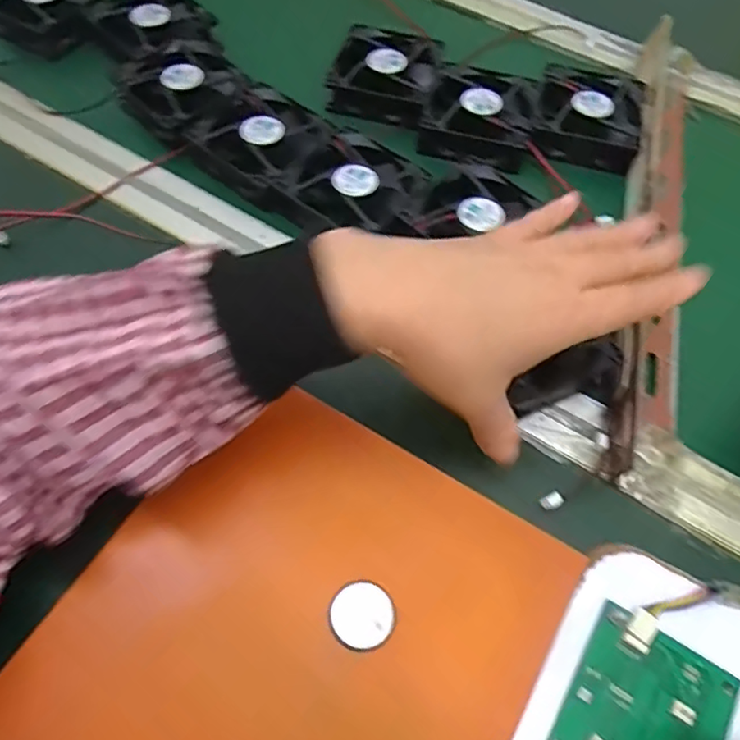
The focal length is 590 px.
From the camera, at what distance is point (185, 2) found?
0.488 m

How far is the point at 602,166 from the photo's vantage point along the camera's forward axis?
444mm

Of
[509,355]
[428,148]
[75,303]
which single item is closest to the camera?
[75,303]

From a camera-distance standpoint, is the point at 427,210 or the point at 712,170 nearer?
the point at 427,210

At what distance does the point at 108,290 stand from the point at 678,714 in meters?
0.294

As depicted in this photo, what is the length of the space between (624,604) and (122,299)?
0.261 metres

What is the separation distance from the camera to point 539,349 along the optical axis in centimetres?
25.4

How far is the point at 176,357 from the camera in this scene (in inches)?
8.22

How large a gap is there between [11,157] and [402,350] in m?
0.582

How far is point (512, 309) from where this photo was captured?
9.48 inches

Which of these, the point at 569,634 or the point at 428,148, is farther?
the point at 428,148

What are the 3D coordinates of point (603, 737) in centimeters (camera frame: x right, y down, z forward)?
(10.0, 15.8, 25.3)

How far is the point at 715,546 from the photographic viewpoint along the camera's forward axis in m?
0.316

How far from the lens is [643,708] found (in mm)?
257

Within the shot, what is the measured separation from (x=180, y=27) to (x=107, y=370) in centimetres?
40.2

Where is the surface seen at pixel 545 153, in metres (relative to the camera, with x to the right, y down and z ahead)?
(0.131, -0.162, 0.439)

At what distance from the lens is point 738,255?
0.510 m

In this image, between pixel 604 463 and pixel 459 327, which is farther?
pixel 604 463

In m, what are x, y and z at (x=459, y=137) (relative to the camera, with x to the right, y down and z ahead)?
(0.066, -0.172, 0.434)

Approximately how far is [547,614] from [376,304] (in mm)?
170

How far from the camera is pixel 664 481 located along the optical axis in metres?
0.322

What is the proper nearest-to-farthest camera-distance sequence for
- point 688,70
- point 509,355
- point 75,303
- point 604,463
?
point 75,303 < point 509,355 < point 604,463 < point 688,70

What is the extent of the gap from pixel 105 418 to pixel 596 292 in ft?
0.690
